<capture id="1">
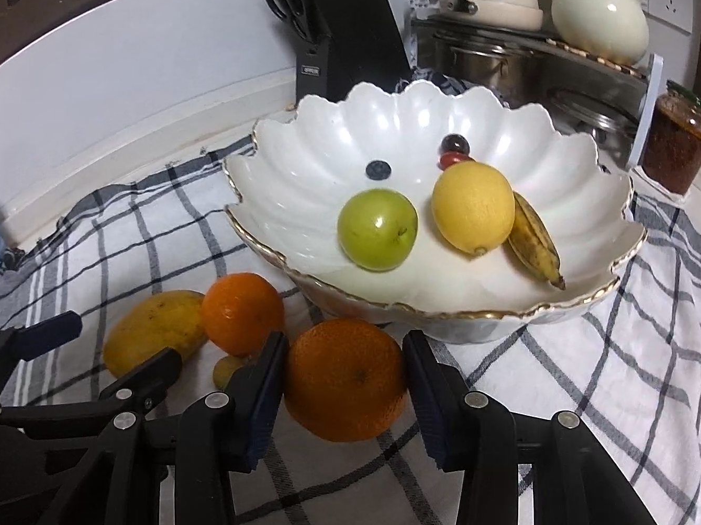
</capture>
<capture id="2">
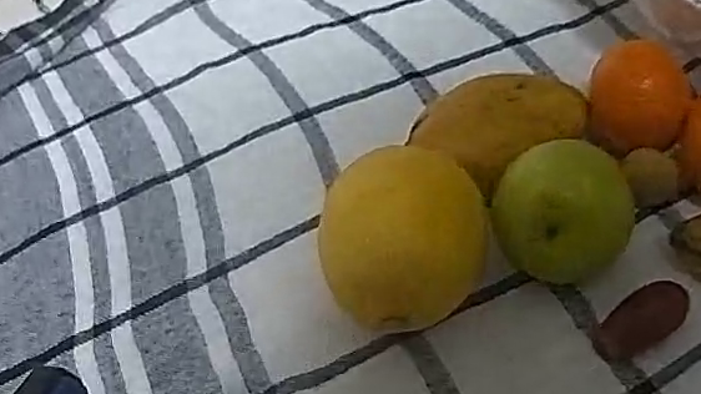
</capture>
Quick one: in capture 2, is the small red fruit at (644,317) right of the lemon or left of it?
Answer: Right.
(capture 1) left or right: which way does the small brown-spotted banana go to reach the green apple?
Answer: Left.
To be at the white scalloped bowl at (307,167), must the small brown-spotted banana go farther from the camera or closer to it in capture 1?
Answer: Farther.
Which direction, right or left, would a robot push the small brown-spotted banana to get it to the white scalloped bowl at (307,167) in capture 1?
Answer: Left.
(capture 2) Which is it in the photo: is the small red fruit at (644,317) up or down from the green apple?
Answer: Down.
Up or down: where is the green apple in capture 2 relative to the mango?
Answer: Down.
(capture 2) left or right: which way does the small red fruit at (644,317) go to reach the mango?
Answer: Left.
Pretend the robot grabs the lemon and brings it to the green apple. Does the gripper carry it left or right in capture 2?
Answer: Right.
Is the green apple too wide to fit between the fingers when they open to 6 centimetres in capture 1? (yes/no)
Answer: No.
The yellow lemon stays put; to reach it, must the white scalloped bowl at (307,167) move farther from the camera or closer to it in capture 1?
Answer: Closer.
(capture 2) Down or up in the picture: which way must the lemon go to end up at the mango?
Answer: Up.
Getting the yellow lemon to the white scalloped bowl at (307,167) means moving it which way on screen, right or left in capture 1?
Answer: Left.
